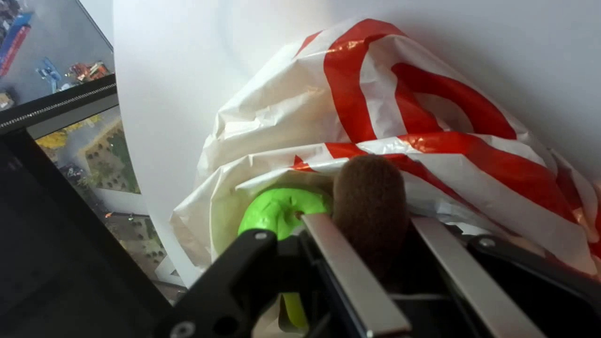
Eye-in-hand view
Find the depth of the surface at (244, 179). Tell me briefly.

Somewhere near 0.250 m.

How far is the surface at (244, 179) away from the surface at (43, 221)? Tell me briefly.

Around 0.877 m, point to point.

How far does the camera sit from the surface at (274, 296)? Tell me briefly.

Close to 0.115 m.

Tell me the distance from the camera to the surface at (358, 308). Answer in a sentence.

The surface at (358, 308) sits about 0.079 m away.

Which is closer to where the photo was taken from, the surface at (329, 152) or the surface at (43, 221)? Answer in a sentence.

The surface at (329, 152) sits closer.

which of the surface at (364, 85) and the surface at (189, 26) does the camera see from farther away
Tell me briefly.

the surface at (189, 26)

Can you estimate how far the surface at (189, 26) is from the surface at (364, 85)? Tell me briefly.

Somewhere around 0.167 m.

